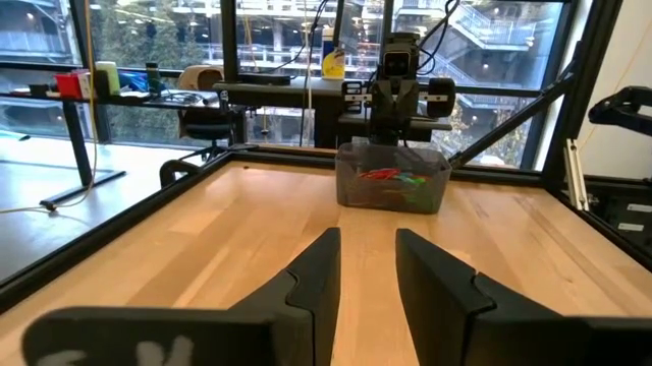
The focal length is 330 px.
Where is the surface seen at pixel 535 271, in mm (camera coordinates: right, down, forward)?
(262, 109, 415)

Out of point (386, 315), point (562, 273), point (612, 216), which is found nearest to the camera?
point (386, 315)

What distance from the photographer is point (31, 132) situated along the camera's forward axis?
12.737ft

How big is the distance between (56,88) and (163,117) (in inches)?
60.66

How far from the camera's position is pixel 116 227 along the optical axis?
0.443 metres

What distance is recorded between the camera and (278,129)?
2.946 metres

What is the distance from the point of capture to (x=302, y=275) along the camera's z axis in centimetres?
7.2

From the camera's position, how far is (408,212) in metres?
0.562

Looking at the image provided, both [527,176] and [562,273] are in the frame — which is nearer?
[562,273]

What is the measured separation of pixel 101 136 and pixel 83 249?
4206mm

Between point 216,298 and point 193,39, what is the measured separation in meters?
3.632

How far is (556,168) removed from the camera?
687 mm

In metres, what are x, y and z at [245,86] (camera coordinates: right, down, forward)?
(-0.272, -0.323, 1.067)

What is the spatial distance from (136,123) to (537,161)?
4273 millimetres

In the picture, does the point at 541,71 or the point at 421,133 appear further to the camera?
the point at 541,71

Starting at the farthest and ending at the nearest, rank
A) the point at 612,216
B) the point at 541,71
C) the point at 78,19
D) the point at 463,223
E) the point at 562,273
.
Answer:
the point at 78,19 > the point at 541,71 > the point at 612,216 > the point at 463,223 > the point at 562,273

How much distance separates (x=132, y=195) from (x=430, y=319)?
9.964 ft

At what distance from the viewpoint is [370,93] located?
0.563m

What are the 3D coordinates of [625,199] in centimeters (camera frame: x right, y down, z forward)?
(62.2, 2.8, 68.6)

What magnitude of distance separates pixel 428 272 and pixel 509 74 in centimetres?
375.8

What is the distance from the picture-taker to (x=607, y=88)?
2.404 meters

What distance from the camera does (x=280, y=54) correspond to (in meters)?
3.357

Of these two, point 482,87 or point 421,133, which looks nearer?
point 421,133
